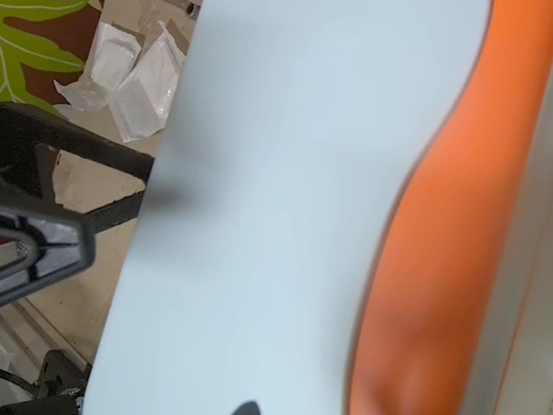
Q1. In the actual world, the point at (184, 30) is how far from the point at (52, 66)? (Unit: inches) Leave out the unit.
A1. 11.4

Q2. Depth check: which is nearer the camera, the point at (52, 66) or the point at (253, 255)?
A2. point at (253, 255)

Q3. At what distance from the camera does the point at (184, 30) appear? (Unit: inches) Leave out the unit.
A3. 20.3

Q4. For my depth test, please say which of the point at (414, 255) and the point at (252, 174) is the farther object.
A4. point at (252, 174)

